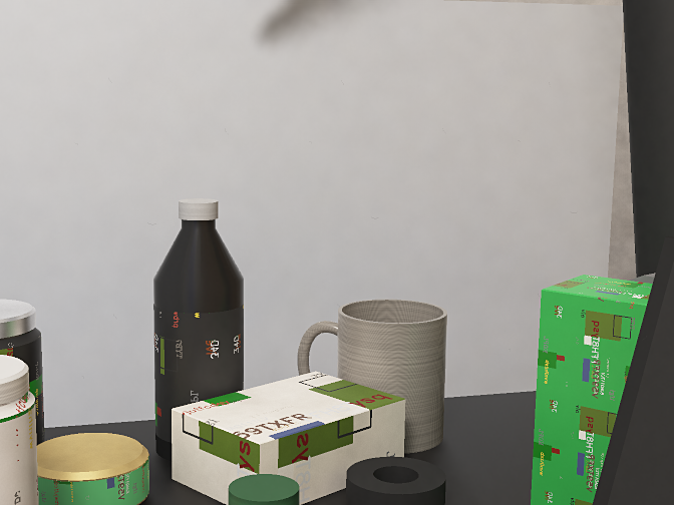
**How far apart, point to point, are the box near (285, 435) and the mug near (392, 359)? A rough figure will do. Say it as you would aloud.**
Fourteen centimetres

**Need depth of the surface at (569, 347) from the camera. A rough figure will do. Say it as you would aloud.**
Sixty-eight centimetres

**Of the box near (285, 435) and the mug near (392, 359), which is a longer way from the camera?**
The mug

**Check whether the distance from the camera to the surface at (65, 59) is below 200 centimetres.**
Yep

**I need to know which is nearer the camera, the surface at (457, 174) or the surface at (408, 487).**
The surface at (408, 487)

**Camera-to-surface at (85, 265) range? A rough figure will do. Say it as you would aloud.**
One hundred eighteen centimetres

